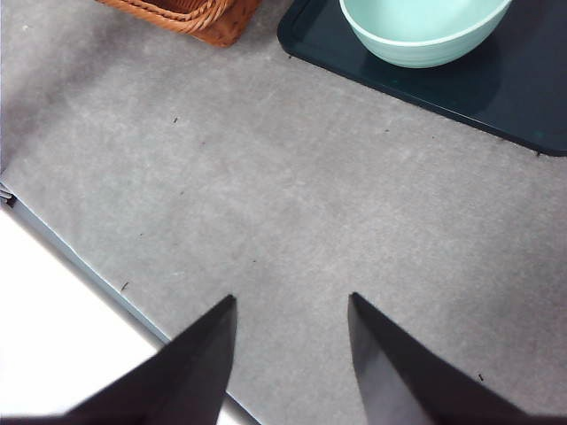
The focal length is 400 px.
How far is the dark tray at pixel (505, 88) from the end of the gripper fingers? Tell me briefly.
About 9.9 inches straight-line.
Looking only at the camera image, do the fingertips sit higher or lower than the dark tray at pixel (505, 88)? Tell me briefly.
The fingertips are lower in the camera image.
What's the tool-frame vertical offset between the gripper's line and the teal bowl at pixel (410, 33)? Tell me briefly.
Should be 3.5 inches up.
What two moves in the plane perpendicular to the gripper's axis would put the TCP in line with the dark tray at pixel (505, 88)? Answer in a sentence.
It's 6.0 inches right and 2.0 inches up in the gripper's frame.
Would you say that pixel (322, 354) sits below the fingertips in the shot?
Yes.
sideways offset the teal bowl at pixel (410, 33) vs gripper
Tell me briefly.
3.8 inches right, more or less.
